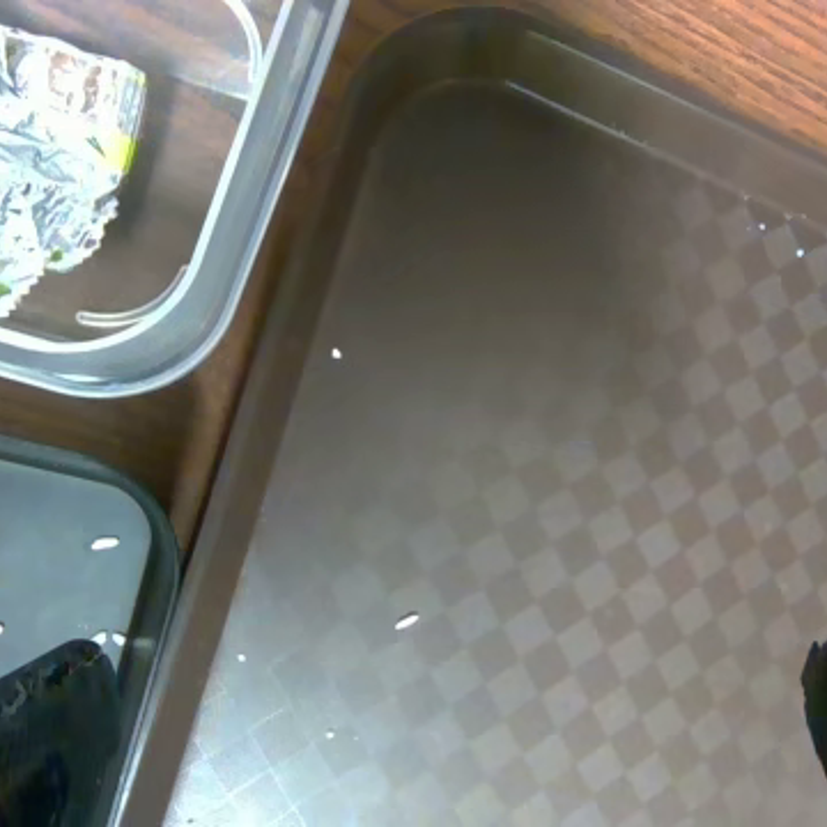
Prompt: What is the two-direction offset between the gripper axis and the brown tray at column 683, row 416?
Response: right 2.9 inches, then down 1.3 inches

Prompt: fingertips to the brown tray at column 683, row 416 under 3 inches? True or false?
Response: false

